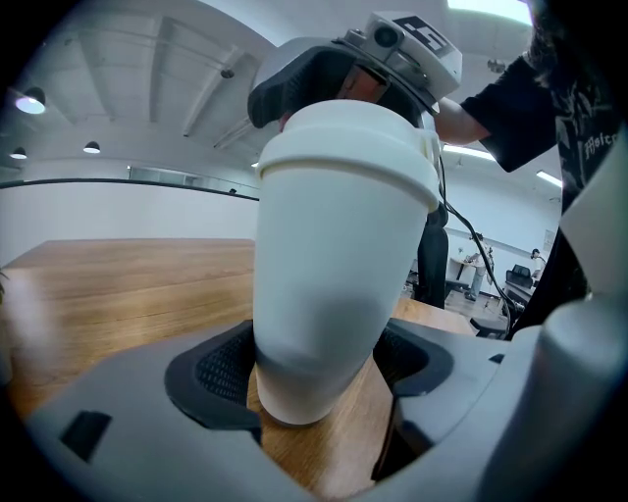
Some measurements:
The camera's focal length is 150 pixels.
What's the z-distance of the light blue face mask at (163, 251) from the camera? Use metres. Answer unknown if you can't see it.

unknown

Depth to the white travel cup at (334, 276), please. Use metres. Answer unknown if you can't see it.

0.057 m

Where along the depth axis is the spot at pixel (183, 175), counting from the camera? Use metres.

3.755 m

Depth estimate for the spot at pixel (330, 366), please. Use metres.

0.073 m

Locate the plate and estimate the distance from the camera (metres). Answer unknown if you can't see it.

unknown

